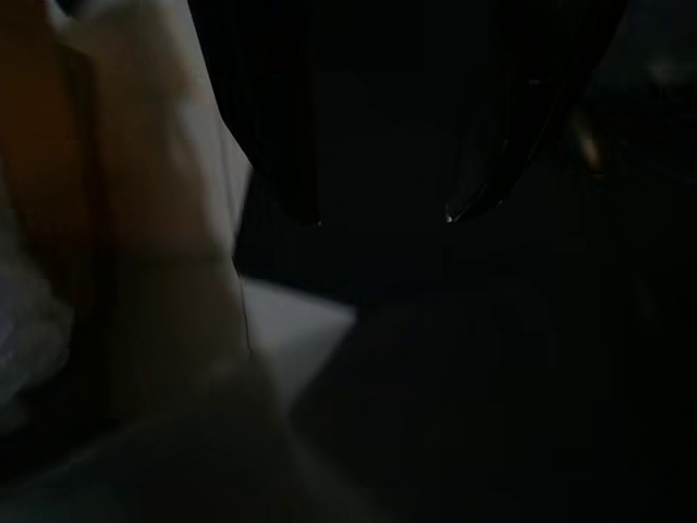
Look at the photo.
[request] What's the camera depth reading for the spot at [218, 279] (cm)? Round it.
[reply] approx. 85 centimetres
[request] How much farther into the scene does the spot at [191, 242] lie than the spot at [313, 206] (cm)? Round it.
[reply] approx. 76 centimetres
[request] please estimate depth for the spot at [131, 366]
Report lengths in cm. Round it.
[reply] approx. 84 centimetres
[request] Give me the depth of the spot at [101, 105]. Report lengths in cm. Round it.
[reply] approx. 89 centimetres
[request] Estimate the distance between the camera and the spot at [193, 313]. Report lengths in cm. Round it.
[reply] approx. 85 centimetres
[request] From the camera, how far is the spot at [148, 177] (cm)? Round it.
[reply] approx. 88 centimetres
